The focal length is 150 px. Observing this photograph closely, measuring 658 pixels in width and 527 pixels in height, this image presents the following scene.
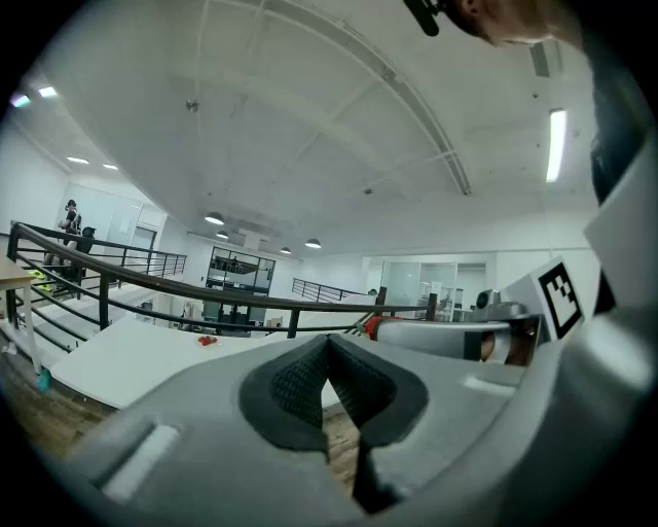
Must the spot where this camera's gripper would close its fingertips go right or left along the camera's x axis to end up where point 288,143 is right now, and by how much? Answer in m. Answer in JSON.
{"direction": "left", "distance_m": 0.849}

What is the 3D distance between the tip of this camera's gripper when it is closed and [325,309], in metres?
1.301

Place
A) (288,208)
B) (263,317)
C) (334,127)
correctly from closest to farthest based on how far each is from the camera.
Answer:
(334,127) < (288,208) < (263,317)

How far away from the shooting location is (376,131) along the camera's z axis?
216.0cm

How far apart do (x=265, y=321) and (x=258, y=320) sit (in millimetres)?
464

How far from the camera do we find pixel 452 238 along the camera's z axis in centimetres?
298.1

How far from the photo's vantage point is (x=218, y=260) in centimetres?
696.7

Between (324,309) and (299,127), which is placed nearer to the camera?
(324,309)

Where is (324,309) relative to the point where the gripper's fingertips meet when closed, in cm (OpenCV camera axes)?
(-4.2, 38.4, 123.4)

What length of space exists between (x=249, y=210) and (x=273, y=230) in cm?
182.1

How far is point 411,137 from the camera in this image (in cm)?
209.7

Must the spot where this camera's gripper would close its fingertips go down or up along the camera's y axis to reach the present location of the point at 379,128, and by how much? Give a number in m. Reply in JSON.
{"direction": "up", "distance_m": 2.284}

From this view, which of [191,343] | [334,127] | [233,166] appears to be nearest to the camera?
[191,343]

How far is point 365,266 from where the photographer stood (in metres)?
5.388

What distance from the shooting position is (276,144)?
280.6cm

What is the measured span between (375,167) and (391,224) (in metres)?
1.975

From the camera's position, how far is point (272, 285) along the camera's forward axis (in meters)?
7.879

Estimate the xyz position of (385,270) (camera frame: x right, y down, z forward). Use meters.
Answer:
(2.324, 0.415, 6.147)

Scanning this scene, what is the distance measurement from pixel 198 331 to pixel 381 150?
9815 millimetres

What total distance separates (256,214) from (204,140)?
369.4 centimetres

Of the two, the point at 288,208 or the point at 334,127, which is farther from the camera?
the point at 288,208

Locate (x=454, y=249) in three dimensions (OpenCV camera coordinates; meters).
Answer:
(2.825, -0.233, 2.909)

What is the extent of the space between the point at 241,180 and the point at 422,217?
5.215m

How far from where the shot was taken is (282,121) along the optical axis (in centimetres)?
225.9

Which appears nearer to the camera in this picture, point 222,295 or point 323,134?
point 222,295

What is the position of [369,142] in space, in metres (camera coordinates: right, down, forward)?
(0.763, -2.170, 2.423)

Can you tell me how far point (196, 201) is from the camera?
193.06 inches
